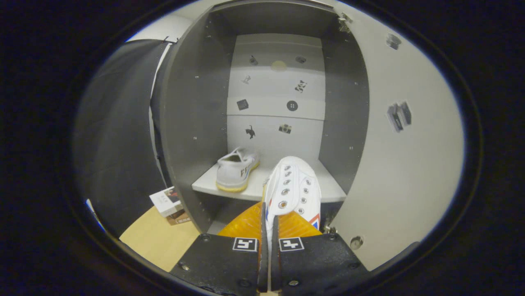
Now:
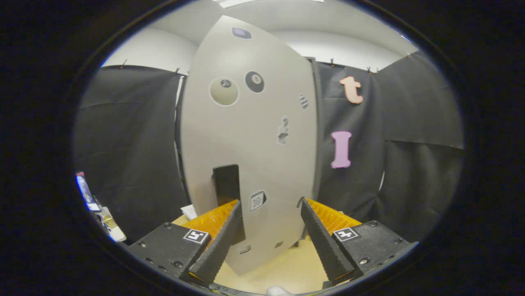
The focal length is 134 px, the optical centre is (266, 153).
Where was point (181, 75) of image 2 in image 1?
[169, 43]
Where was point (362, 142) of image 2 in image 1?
hidden
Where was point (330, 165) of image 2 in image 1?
hidden
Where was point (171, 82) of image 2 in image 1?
[156, 49]
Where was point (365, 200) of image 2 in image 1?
hidden
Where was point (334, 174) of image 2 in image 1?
hidden
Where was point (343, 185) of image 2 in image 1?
hidden
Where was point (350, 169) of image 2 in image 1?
hidden
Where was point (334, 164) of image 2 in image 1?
hidden
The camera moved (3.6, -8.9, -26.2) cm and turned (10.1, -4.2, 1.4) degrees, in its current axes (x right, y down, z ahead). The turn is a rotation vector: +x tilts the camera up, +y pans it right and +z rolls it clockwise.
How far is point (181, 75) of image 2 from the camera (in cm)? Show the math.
In image 1: (169, 43)
Lens distortion: too large to triangulate
Estimated depth: about 98.1 cm
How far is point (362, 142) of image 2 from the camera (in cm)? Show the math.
In image 1: hidden, so can't triangulate
Estimated depth: about 87.8 cm
